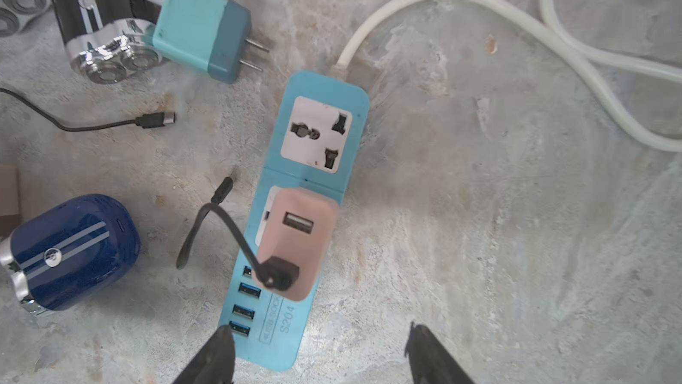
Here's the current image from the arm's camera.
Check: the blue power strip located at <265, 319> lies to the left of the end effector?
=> Yep
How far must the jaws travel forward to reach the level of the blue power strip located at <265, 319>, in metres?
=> 0.052 metres in the pointing direction.
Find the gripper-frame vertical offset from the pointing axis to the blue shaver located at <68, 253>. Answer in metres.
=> For the arm to point straight at the blue shaver located at <68, 253>, its up/down shift in gripper coordinates is 0.028 metres down.
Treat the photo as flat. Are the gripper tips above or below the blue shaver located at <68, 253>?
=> The gripper tips appear below the blue shaver located at <68, 253> in the photo.
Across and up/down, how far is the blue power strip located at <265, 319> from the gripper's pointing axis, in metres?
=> It's 0.033 metres left and 0.057 metres down in the gripper's frame.
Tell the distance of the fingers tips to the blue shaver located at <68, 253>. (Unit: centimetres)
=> My estimate: 16.8 centimetres.
